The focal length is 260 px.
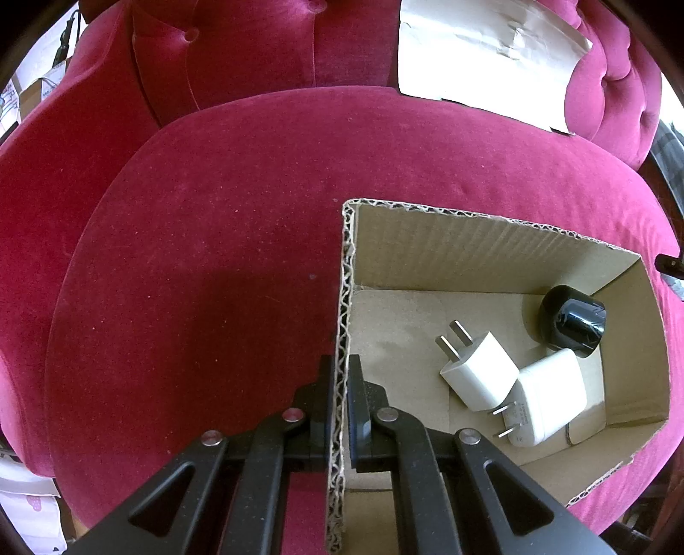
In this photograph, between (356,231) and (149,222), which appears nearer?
(356,231)

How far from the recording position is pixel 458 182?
185mm

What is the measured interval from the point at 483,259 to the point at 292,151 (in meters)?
0.18

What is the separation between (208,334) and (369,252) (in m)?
0.10

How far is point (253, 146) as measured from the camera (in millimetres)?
217

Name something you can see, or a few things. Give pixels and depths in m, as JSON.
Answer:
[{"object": "chargers", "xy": [474, 375], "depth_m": 0.105}, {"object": "cardboard box", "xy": [470, 252], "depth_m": 0.112}]

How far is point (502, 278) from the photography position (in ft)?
0.42

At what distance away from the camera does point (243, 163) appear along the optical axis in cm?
20.7

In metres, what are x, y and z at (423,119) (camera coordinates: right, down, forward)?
(0.093, -0.189, 0.225)

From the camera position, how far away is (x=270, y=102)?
0.26 metres

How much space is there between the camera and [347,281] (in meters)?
0.08

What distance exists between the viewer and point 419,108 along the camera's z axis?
9.28 inches

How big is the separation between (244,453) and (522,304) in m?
0.17

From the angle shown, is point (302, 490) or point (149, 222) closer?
point (302, 490)

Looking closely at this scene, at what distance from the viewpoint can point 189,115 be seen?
277 millimetres

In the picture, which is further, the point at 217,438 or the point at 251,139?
the point at 251,139

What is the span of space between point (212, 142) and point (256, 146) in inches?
2.59

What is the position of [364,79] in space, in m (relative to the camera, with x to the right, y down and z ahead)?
(0.039, -0.303, 0.275)
